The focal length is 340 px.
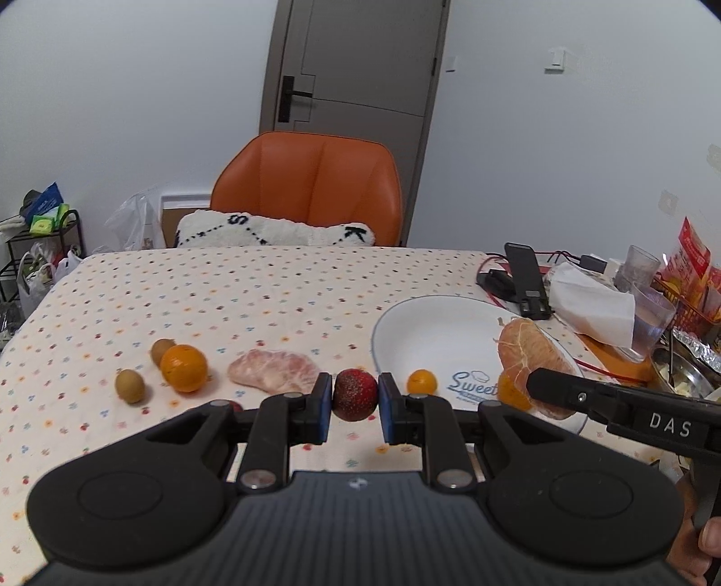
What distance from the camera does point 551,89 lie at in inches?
33.47

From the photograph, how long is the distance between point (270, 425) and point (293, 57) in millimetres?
1700

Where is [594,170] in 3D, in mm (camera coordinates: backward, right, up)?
(-771, 713, 396)

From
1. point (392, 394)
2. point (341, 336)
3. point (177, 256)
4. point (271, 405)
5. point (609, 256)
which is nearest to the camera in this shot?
point (271, 405)

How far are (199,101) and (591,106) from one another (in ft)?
5.274

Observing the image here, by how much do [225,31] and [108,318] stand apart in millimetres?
1559

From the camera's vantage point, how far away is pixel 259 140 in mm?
780

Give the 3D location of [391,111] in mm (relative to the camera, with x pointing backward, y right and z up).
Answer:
(-1545, 173, 992)

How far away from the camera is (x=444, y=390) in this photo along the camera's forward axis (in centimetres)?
27.9

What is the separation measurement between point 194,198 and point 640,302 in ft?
5.713

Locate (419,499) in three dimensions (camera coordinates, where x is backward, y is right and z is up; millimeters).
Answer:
(-53, 11, -36)

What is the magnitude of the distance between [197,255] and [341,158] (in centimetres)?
48.1

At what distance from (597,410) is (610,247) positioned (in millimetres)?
904

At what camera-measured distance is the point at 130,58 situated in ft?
3.270

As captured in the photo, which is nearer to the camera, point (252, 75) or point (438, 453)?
point (438, 453)

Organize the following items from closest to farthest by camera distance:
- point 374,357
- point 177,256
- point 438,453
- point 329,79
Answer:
point 438,453
point 374,357
point 177,256
point 329,79

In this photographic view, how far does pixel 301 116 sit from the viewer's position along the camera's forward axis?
1.441 meters

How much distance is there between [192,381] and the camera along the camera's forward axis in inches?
8.97

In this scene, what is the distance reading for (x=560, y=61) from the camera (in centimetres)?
75.3

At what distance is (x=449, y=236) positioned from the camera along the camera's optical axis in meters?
1.552

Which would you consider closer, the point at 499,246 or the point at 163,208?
the point at 499,246

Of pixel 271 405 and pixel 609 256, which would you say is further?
pixel 609 256

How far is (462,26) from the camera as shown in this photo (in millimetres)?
1209
